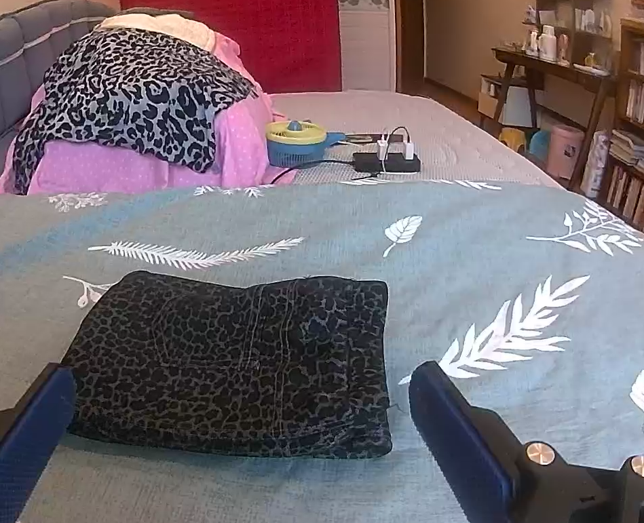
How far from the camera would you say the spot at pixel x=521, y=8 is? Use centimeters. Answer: 286.0 centimeters
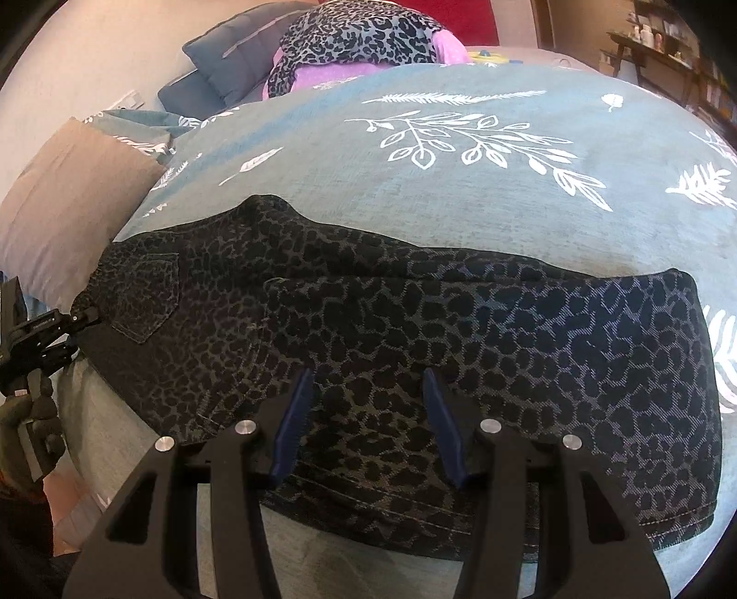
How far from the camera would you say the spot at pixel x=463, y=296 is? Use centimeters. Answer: 13.6 centimeters
